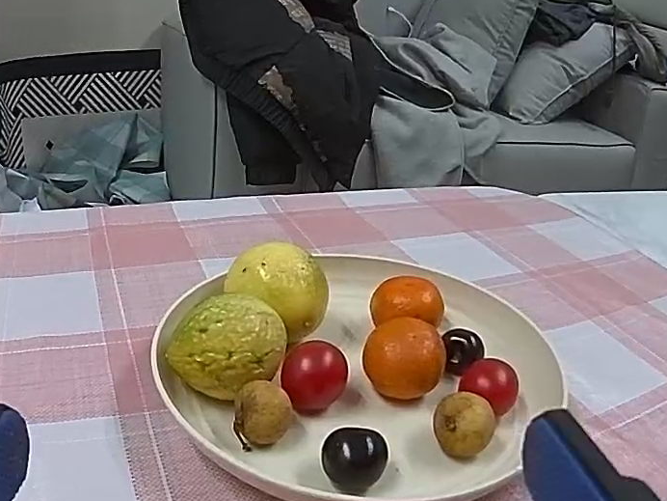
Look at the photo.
Operator: Quick check: is the green-yellow fruit at pixel (227,345) more than 10cm wide?
Robot: Nope.
Operator: In this photo, with respect to the cream plate at pixel (420,479), does the green-yellow fruit at pixel (227,345) appear left or right?
Robot: Left.
Operator: Should the green-yellow fruit at pixel (227,345) go down or up in the frame in order to reach the cream plate at pixel (420,479)?
Robot: Down.
